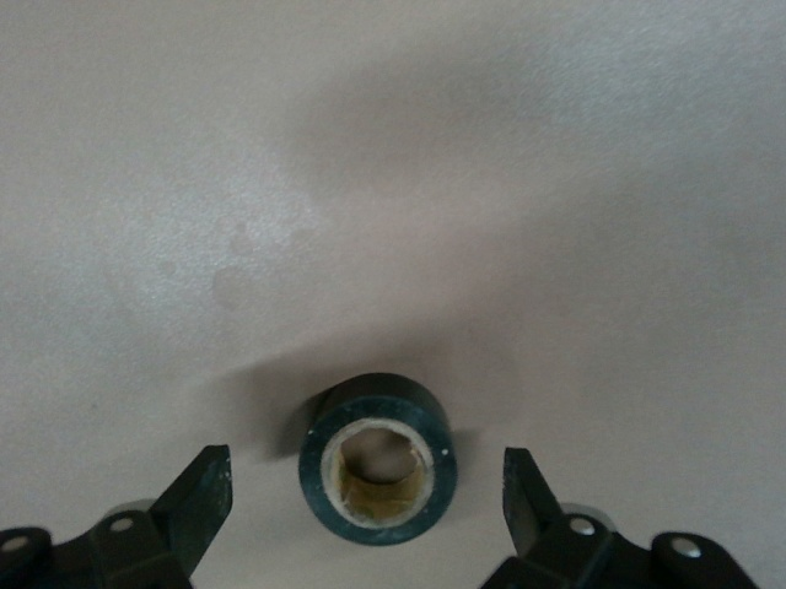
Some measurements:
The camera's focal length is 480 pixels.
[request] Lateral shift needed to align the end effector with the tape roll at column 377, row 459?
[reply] I'd say 0.4 cm right.
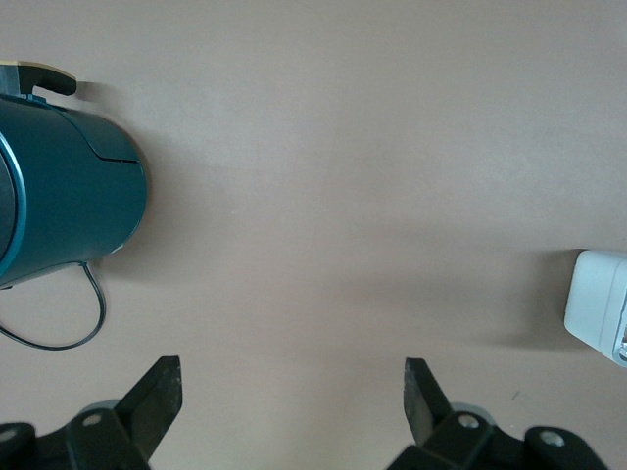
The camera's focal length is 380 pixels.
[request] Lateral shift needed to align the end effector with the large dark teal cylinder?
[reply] I'd say 26.4 cm left.
